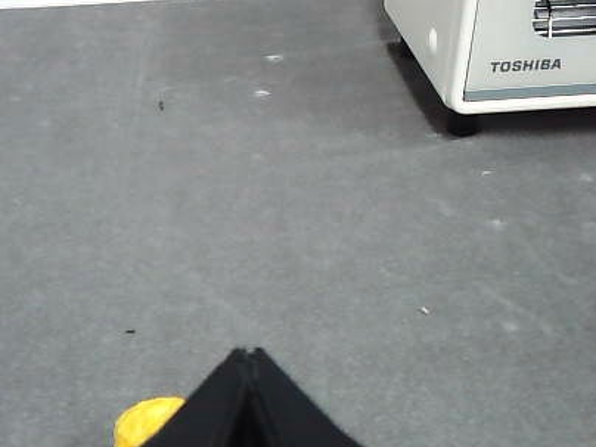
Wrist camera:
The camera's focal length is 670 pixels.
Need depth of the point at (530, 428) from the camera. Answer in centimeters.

25.4 centimeters

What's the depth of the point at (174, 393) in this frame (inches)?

10.5 inches

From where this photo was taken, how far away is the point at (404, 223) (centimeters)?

36.6 centimeters

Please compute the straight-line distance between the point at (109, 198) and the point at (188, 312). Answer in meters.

0.116 meters

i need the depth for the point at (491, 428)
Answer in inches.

10.0 inches

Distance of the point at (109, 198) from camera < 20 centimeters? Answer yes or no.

no

